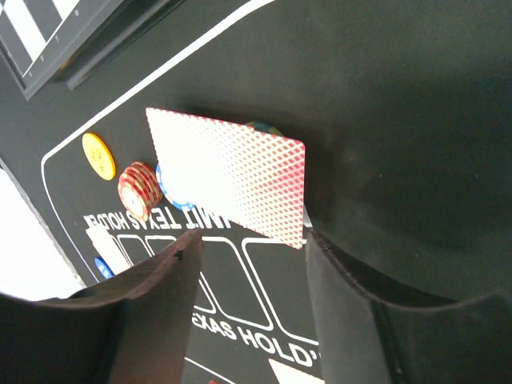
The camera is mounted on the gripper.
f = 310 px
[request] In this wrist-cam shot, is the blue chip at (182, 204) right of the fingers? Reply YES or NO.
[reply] NO.
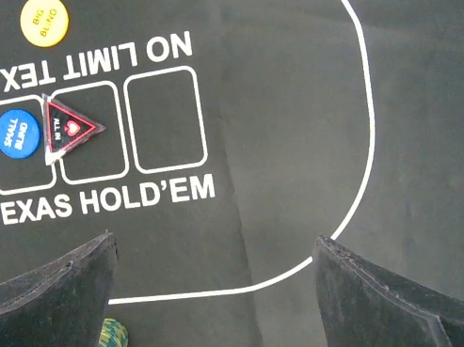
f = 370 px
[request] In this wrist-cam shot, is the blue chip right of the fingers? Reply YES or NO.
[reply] NO.
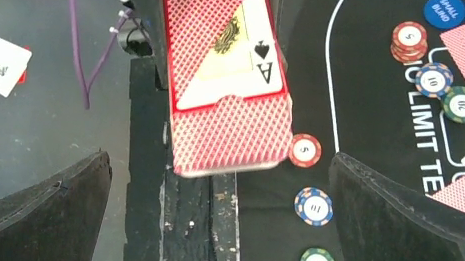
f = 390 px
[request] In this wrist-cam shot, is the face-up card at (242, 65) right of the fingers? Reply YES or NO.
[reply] YES.
